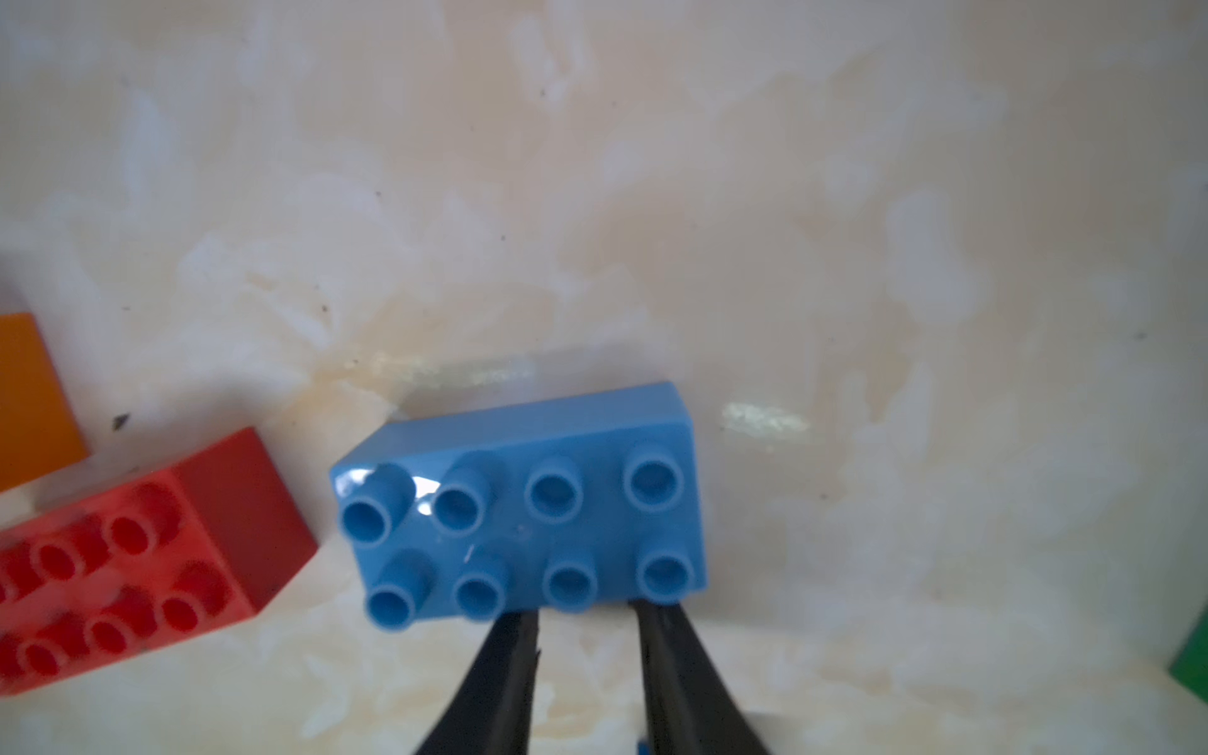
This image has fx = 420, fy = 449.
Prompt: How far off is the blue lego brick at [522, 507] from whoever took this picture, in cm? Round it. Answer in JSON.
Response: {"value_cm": 7}

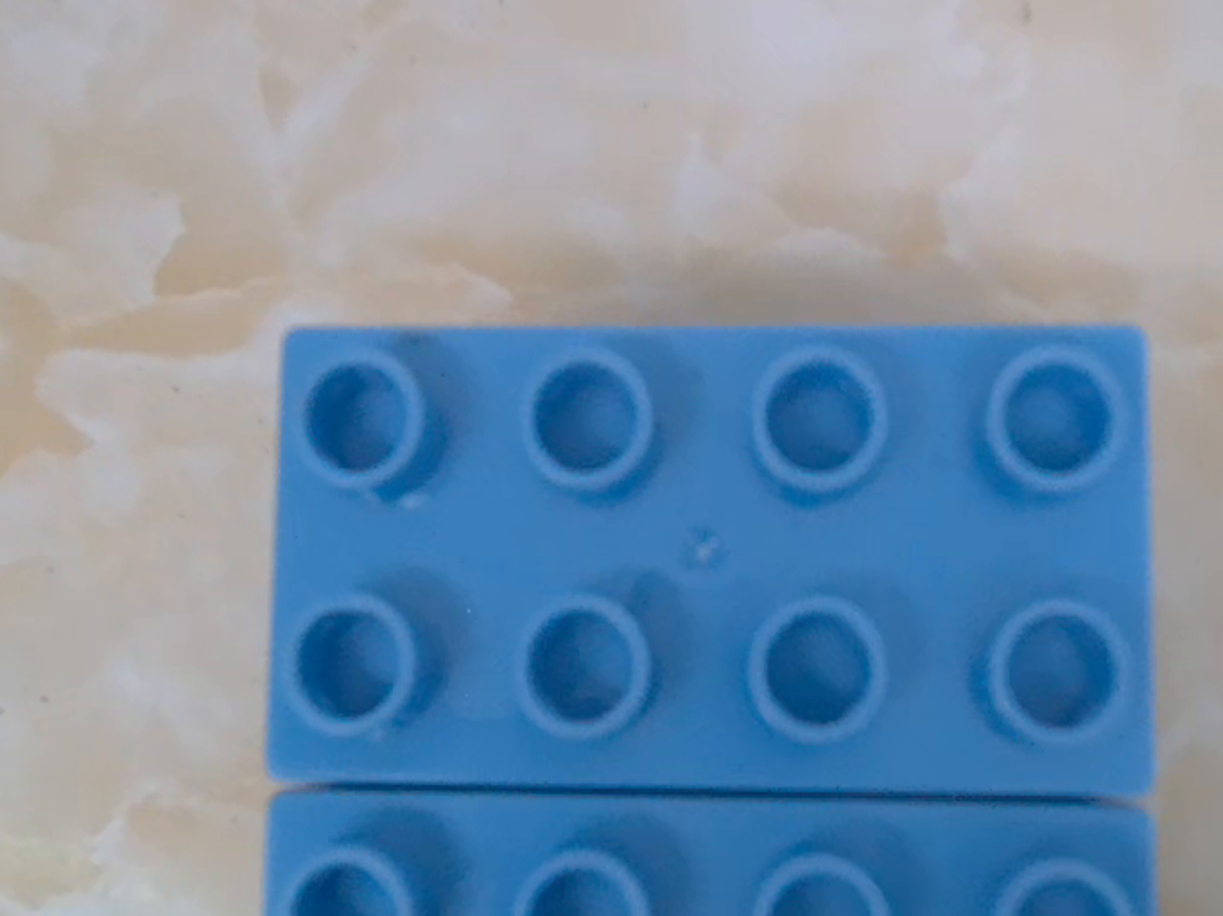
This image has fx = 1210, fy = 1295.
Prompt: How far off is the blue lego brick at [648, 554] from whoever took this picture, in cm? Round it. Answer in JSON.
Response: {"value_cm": 8}

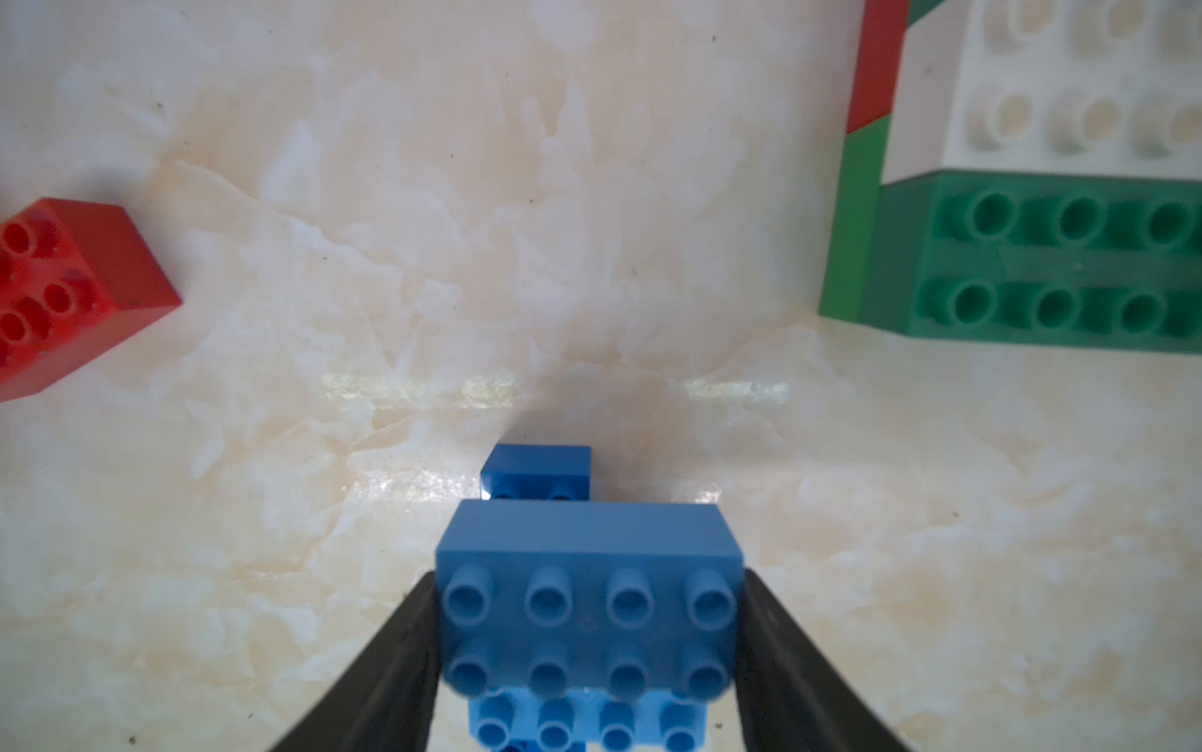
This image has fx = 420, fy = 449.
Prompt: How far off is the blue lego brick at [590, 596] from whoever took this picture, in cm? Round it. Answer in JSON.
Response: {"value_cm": 8}

